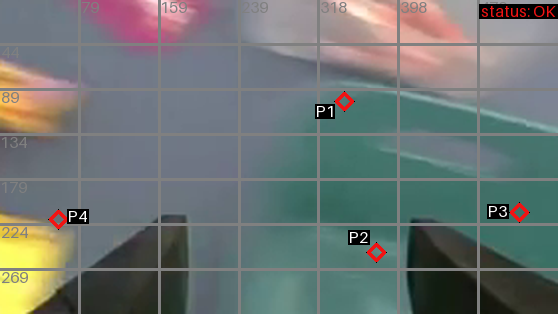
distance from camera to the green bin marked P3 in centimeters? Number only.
34.5
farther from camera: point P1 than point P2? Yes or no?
No
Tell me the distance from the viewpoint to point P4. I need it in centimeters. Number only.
36.0
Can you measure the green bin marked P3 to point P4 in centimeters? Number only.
25.1
